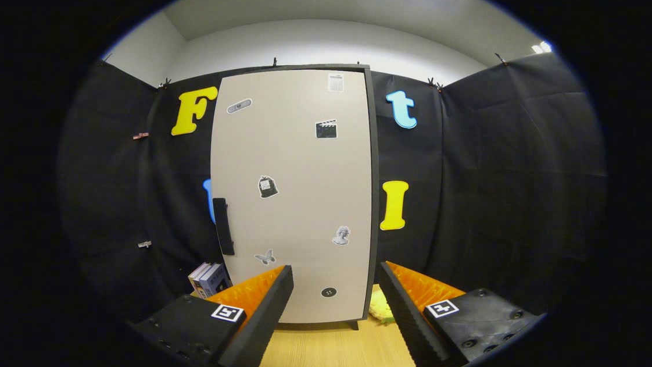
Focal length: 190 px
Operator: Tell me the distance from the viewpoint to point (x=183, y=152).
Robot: 29.3 in.
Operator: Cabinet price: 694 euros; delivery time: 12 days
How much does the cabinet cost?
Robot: The cabinet costs 694 euros.
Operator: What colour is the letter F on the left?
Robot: Bright yellow
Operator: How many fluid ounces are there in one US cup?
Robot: There are 8 US fluid ounces in one US cup.
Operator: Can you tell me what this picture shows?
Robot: A gripper faces a pale cabinet door decorated with stickers, with black fabric and colourful letters around it.
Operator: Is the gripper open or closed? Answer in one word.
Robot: Open
